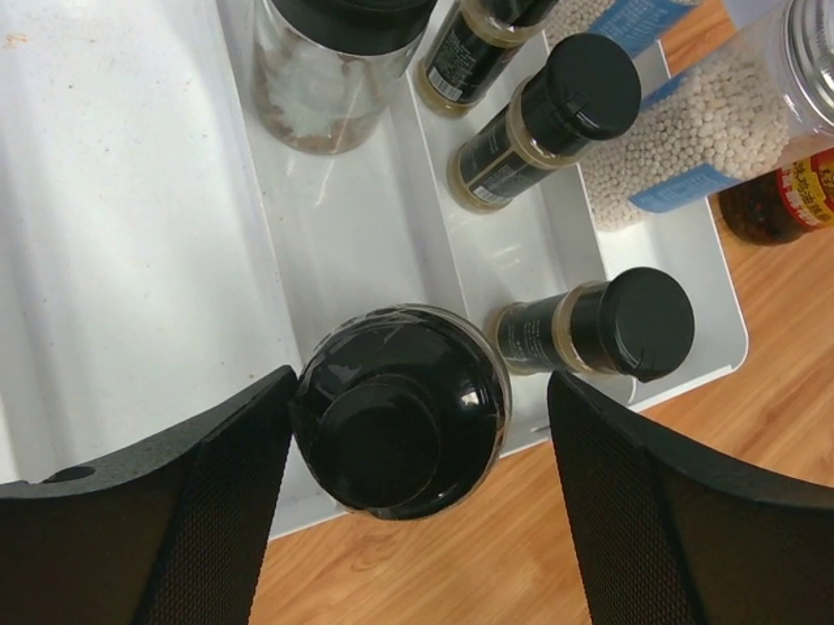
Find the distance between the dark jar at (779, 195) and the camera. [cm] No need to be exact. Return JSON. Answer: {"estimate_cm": 31}
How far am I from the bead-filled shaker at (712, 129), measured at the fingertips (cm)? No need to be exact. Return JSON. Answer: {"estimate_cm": 17}
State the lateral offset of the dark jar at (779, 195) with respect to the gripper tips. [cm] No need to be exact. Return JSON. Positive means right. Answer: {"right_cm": 22}
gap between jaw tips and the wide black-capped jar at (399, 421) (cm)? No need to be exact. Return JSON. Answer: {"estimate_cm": 5}
